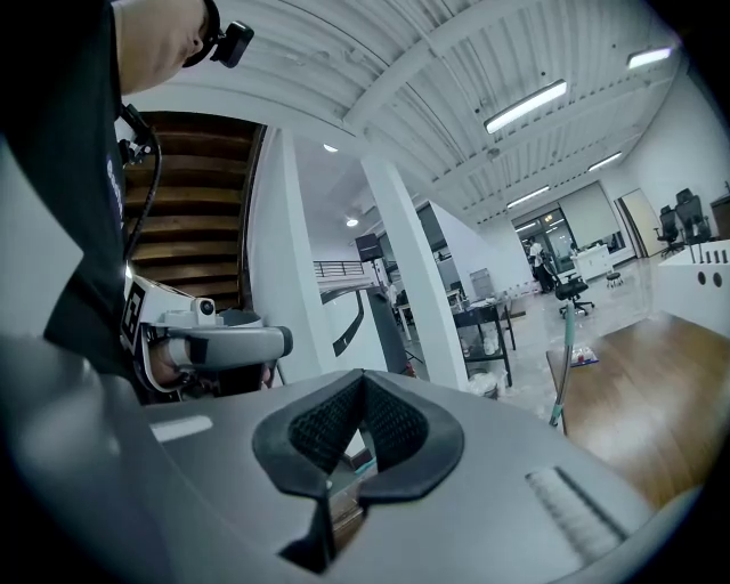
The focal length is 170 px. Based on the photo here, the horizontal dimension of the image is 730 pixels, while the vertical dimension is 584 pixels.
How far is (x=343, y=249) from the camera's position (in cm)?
840.7

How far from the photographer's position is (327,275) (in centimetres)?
754.2

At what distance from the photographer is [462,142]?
5.805 feet

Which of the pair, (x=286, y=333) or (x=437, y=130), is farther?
(x=437, y=130)

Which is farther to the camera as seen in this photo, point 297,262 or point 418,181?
point 418,181

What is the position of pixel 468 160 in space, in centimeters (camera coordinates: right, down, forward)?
(160.3, -195.2, 211.4)

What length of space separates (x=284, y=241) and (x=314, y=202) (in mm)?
6044

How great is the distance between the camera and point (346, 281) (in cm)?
795.4

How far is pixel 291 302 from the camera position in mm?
921

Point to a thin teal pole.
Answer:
(568, 337)

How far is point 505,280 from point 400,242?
540.6 centimetres

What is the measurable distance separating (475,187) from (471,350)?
3259 mm

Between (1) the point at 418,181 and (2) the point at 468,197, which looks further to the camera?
(2) the point at 468,197

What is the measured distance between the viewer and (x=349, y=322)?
47.96 inches

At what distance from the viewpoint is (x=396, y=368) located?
4.291ft

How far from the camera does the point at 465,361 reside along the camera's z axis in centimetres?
157.2

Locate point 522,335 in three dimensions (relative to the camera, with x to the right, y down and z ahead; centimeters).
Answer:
(254.4, 83.2, 215.5)

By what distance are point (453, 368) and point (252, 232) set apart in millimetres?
2476
